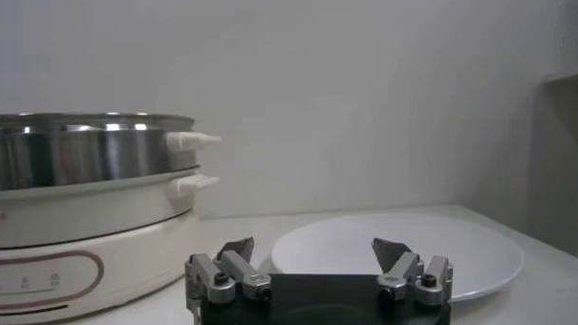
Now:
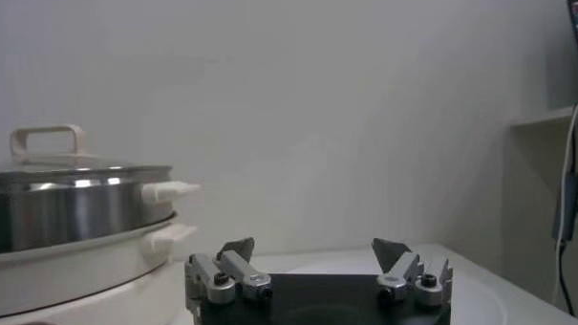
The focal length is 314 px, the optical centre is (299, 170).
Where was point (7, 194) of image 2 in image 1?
[47, 134]
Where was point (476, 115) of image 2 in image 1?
[503, 71]
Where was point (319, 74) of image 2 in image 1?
[338, 32]
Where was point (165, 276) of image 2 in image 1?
[190, 223]
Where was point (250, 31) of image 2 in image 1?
out of view
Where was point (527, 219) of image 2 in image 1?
[555, 180]
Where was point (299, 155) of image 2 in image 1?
[318, 116]
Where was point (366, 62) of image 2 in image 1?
[387, 18]
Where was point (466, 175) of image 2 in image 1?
[491, 135]
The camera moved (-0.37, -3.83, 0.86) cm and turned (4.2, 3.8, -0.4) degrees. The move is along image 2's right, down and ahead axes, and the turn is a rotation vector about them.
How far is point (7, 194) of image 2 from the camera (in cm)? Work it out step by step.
In image 1: (47, 134)
Lens distortion: small
Corrected for the turn = (47, 134) rotated by (-4.2, -3.8, 0.4) degrees = (13, 154)
Shift in y = 154 - 194 = -40 px
Pixels from centre = 154 - 170 = -16 px
Depth = (focal length × move down - pixels from centre × move ahead) / shift = (314 × (-3.83) - (-16) × 0.86) / (-40) = (-1202.62 - (-13.76)) / (-40) = -1188.86 / (-40) = 29.7 cm
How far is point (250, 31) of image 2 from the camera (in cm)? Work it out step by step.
In image 1: out of view, so can't triangulate
Estimated depth ≈ 73.6 cm
